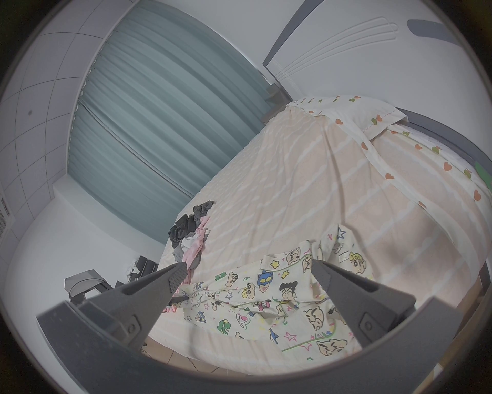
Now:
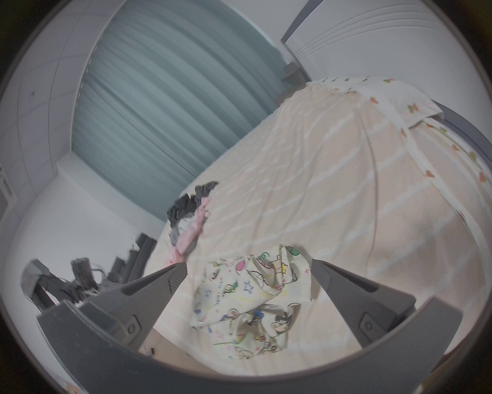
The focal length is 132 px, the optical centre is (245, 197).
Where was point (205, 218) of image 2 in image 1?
[206, 235]
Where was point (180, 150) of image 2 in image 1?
[175, 173]
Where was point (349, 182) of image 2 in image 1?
[320, 193]
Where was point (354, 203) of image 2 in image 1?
[325, 209]
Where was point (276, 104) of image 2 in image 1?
[262, 124]
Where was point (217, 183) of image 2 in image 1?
[213, 202]
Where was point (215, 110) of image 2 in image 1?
[206, 133]
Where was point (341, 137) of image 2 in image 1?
[312, 157]
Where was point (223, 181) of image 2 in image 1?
[219, 200]
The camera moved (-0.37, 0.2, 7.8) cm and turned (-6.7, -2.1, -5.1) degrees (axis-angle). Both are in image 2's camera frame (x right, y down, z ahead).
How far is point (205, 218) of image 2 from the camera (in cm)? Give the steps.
Same point in image 1: (206, 235)
Lens distortion: small
Corrected for the turn = (206, 235) rotated by (6.7, 2.1, 5.1) degrees = (210, 215)
Parallax in x = 210 − 205 = 5 px, too small to triangulate
Estimated depth ≈ 65.3 cm
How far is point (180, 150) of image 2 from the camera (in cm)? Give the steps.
Same point in image 1: (175, 173)
Lens distortion: too large to triangulate
Estimated depth ≈ 156.5 cm
